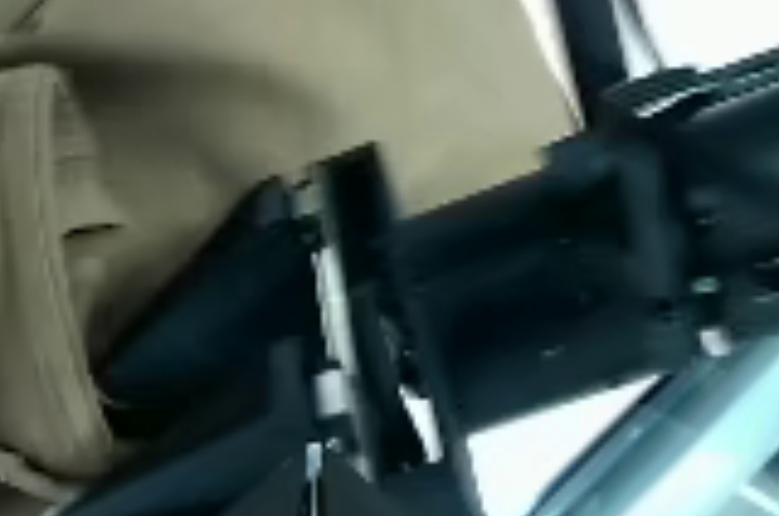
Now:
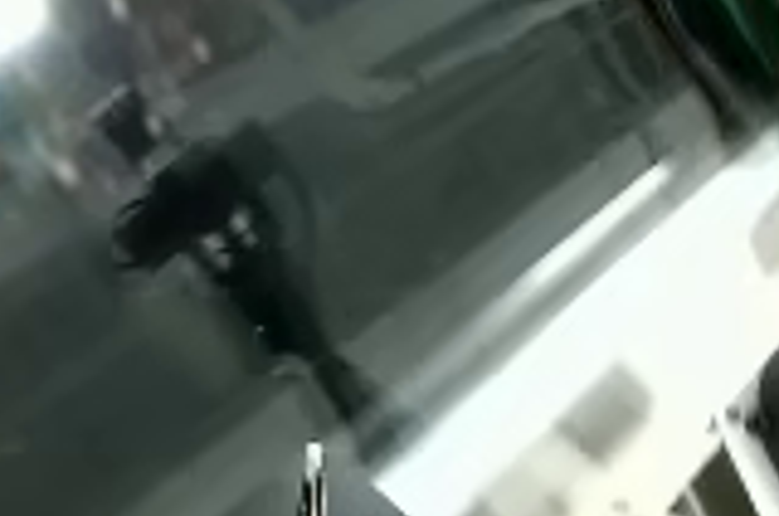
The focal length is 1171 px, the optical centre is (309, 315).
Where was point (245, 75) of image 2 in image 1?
hidden
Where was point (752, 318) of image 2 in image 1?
out of view
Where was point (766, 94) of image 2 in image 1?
out of view
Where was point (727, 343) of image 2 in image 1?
out of view
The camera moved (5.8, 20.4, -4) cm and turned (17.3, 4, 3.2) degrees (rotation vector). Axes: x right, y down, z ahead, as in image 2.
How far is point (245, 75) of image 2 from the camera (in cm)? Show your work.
Match in image 1: hidden, so can't triangulate
Depth ≈ 50.5 cm
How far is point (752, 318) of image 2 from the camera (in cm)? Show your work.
Match in image 1: out of view, so can't triangulate
Depth ≈ 70.0 cm
